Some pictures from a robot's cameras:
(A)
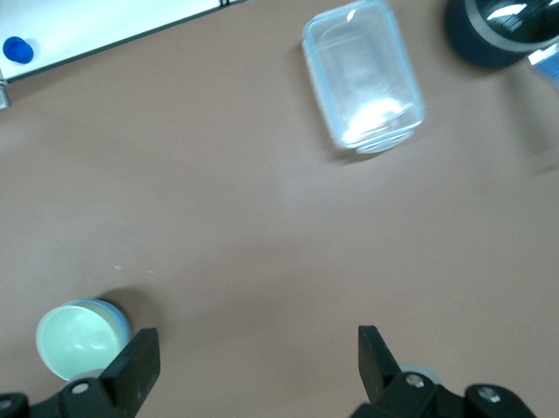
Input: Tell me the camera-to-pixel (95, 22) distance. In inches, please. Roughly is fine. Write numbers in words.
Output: twenty-two inches
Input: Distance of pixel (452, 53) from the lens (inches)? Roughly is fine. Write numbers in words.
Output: twenty-two inches
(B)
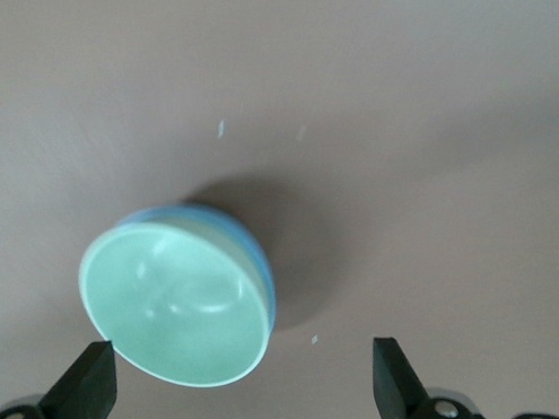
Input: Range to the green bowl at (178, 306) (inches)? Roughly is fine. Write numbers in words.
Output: thirteen inches
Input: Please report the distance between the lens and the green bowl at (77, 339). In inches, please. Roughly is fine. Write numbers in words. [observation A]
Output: twenty-three inches
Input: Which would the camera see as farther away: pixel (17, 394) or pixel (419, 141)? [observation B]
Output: pixel (17, 394)
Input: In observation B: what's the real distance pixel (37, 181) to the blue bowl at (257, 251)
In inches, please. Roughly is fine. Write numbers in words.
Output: eight inches
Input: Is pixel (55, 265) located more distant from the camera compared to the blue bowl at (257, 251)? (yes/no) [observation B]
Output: yes
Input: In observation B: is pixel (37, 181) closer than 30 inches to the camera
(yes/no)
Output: yes
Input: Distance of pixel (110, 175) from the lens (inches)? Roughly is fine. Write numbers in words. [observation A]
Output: twenty-three inches
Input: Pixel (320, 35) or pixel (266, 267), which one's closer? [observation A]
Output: pixel (320, 35)
